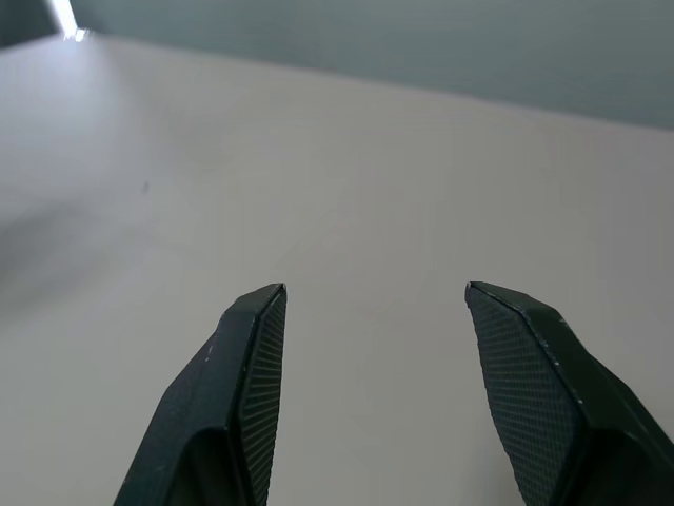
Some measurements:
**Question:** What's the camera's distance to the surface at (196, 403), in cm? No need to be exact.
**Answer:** about 6 cm

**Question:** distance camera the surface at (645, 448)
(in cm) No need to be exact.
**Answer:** about 6 cm

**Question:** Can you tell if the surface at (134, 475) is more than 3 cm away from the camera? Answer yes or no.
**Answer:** yes

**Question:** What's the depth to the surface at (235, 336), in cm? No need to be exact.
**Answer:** about 7 cm

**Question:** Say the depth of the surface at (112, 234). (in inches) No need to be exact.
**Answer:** about 13 in

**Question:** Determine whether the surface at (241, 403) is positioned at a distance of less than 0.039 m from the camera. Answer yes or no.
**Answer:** no

